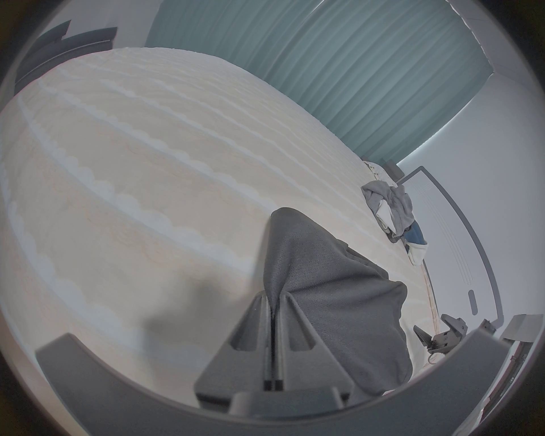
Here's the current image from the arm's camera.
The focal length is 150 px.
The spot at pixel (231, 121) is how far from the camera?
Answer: 23.0 cm
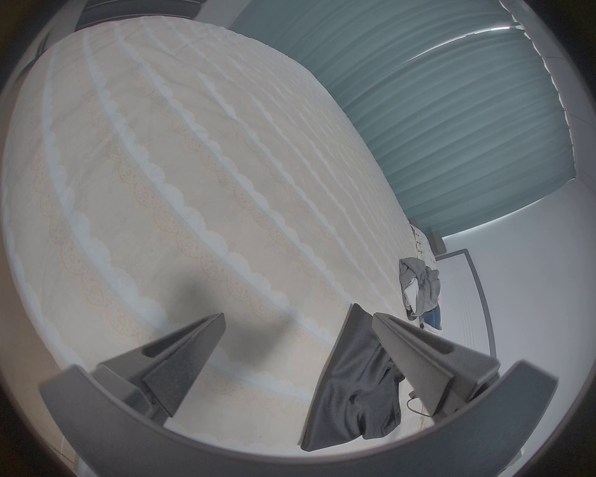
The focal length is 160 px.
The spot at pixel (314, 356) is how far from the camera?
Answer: 16.8 cm
